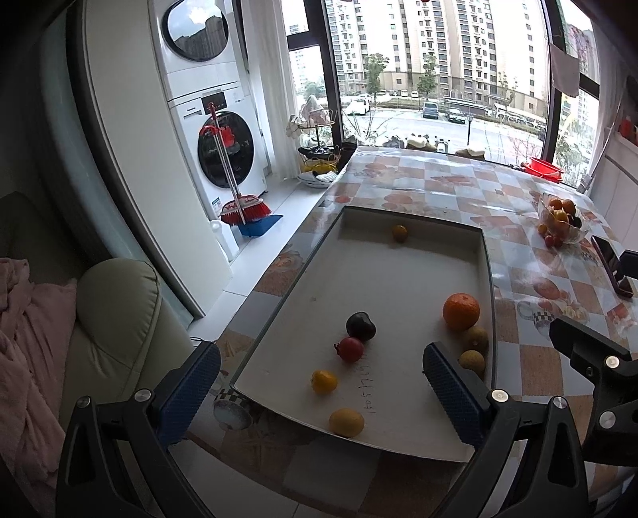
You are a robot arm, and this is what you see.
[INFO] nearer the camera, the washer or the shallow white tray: shallow white tray
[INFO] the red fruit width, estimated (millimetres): 22
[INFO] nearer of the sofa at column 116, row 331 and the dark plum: dark plum
